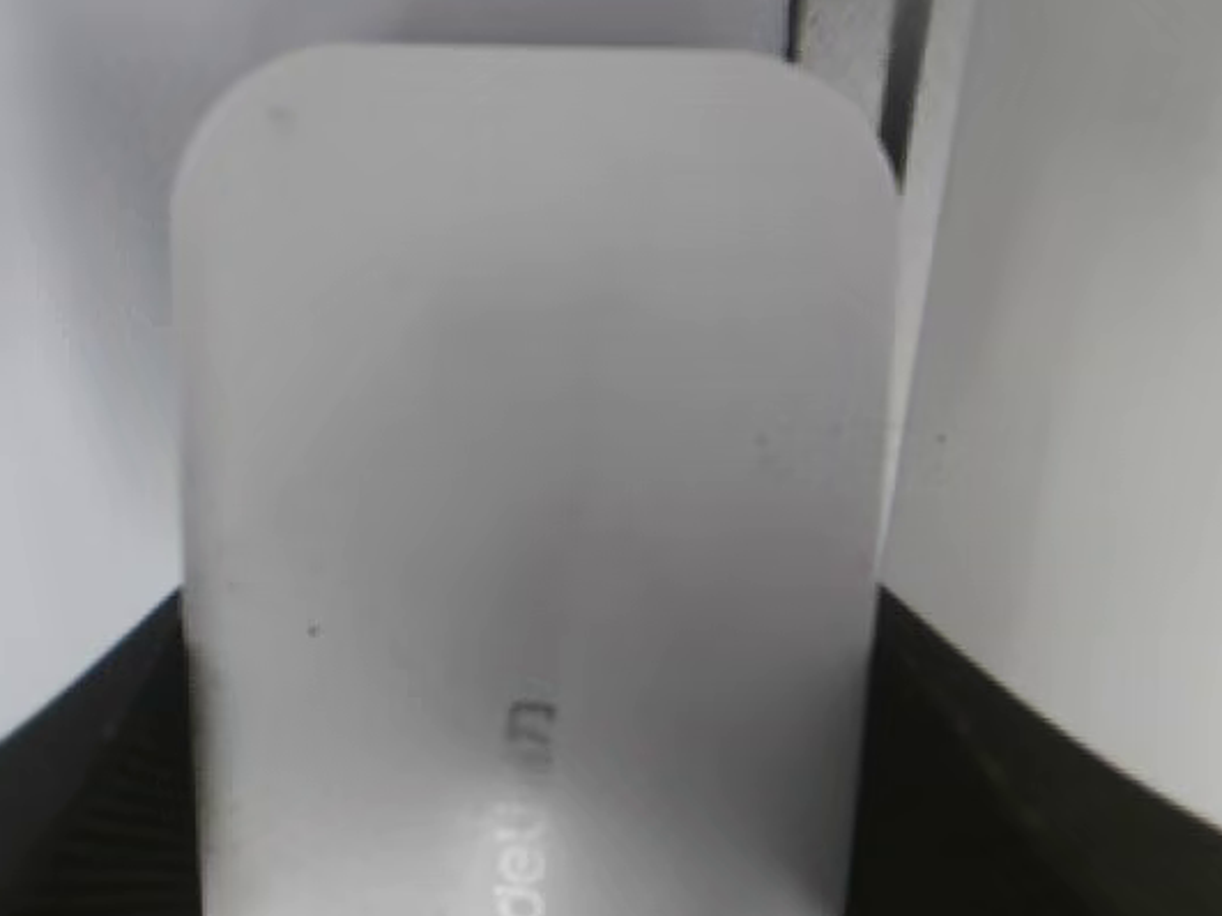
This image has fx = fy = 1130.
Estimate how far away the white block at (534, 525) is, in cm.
10.0
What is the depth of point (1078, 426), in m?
0.151
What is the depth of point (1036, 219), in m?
0.138
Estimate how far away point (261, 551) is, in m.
0.099
